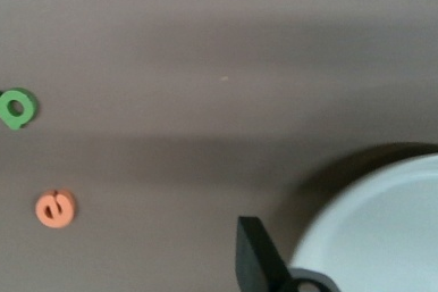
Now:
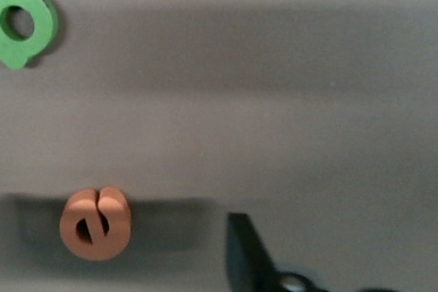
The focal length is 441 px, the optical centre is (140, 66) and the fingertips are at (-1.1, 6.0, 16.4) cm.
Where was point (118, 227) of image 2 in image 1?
[66, 210]
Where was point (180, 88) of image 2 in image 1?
[98, 138]
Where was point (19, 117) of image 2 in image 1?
[16, 152]
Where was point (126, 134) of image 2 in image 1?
[71, 161]
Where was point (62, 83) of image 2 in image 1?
[38, 136]
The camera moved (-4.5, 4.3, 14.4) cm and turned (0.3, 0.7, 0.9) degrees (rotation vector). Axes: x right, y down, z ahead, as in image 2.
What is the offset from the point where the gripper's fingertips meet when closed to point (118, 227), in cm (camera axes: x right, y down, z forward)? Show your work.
Same point in image 1: (66, 210)
Lens distortion: small
With the camera's turn undone = (66, 210) rotated by (-0.3, -0.7, -0.9) degrees = (63, 214)
Disparity in x = 63 - 118 = -55 px
Pixels from centre = 63 - 140 = -77 px
Depth = (focal length * move right - pixels from centre * move ahead) / disparity = (441 * (-4.5) - (-77) * 14.4) / (-55) = (-1984.5 - (-1108.8)) / (-55) = -875.7 / (-55) = 15.9 cm
Right of the camera = (x - centre x) * depth / focal length = (118 - 140) * 15.9 / 441 = -0.8 cm
Down from the camera = (y - centre y) * depth / focal length = (227 - 66) * 15.9 / 441 = 5.8 cm
Offset = (right, down, depth) - fingertips = (-0.8, 5.8, 15.9) - (-1.1, 6.0, 16.4) = (0.3, -0.2, -0.5) cm
If I closed now, would that point be between the fingertips? yes
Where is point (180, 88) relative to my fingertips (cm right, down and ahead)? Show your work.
Same point in image 1: (98, 138)
Lens distortion: small
With the camera's turn undone = (98, 138) rotated by (-0.3, -0.7, -0.9) degrees = (94, 141)
Disparity in x = 94 - 180 = -86 px
Pixels from centre = 94 - 140 = -46 px
Depth = (focal length * move right - pixels from centre * move ahead) / disparity = (441 * (-4.5) - (-46) * 14.4) / (-86) = (-1984.5 - (-662.4)) / (-86) = -1322.1 / (-86) = 15.4 cm
Right of the camera = (x - centre x) * depth / focal length = (180 - 140) * 15.4 / 441 = 1.4 cm
Down from the camera = (y - centre y) * depth / focal length = (88 - 66) * 15.4 / 441 = 0.8 cm
Offset = (right, down, depth) - fingertips = (1.4, 0.8, 15.4) - (-1.1, 6.0, 16.4) = (2.5, -5.2, -1.0) cm
If I closed now, would that point be between the fingertips? no
